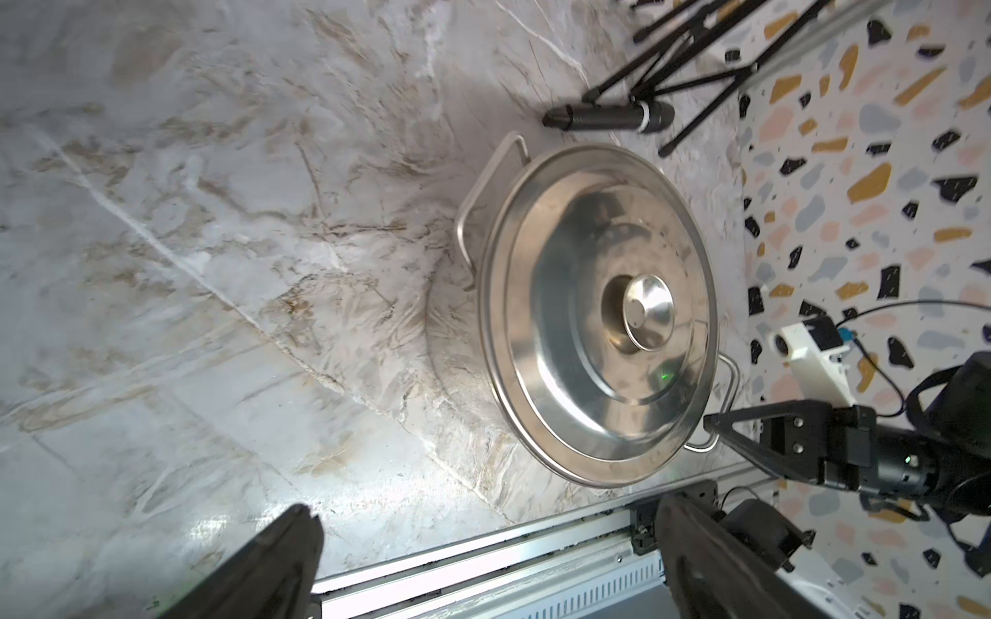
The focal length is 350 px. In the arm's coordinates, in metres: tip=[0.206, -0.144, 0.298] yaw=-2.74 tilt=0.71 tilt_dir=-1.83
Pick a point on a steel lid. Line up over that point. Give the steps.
Steel lid: pixel (596, 291)
Going straight down, the gripper lands at: (355, 396)
Error right in the image ≈ 0.146 m
Error up in the image ≈ 0.083 m
Image right, in the arm's axes = (cos(yaw), sin(yaw)) = (cos(-2.74), sin(-2.74)) = (-0.920, -0.391)
Image up, in the arm's axes = (-sin(yaw), cos(yaw)) = (0.391, -0.920)
Move = error right · image right + error up · image up = 0.146 · (-0.920, -0.391) + 0.083 · (0.391, -0.920) = (-0.102, -0.133) m
Target = tip + move = (0.206, -0.144) + (-0.102, -0.133) = (0.104, -0.277) m
Length of the move = √((-0.102)² + (-0.133)²) = 0.168 m
Already lined up (within 0.02 m)? 0.168 ≥ 0.02, so no
